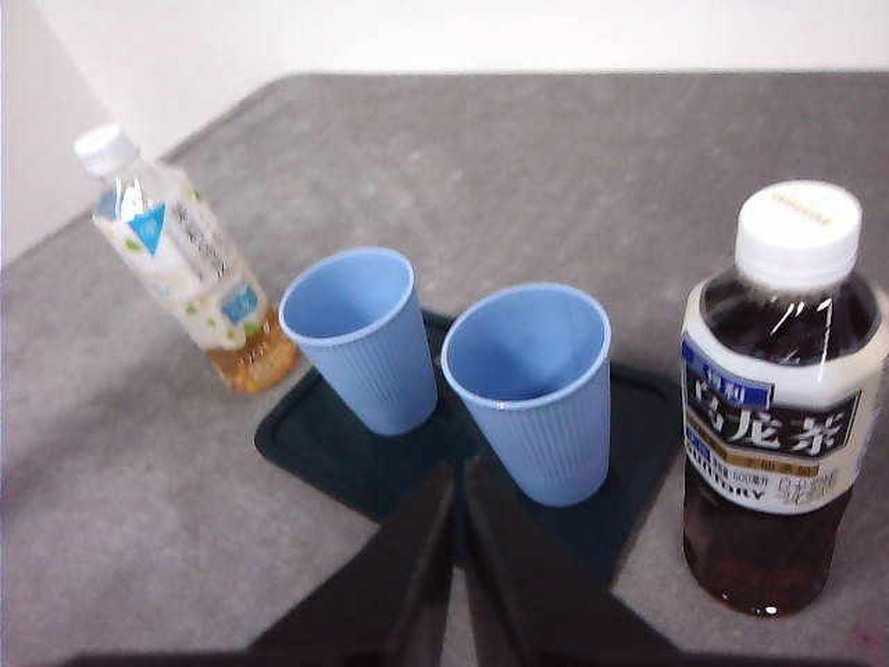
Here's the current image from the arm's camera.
Tell me whether the jaws would still fall short of the white cap at pixel [798, 225] once pushed 20 cm along their axis.
[a] Yes [b] No
Answer: b
For a student exercise: find the displacement, in the gripper frame, from the fingertips to the bottle at pixel [785, 334].
[a] right 9.5 cm, up 0.5 cm and forward 6.7 cm [b] left 9.5 cm, up 0.5 cm and forward 6.7 cm
Answer: a
Is the white cap at pixel [798, 225] left or right of the robot hand?
[a] right [b] left
Answer: a
How far do I shift left or right to line up with the tray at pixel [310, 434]?
[a] left 10.1 cm [b] right 10.1 cm
Answer: a
what's the forward distance to the tray from the fingertips along the tool axis
[a] 27.6 cm [b] 14.2 cm
Answer: a
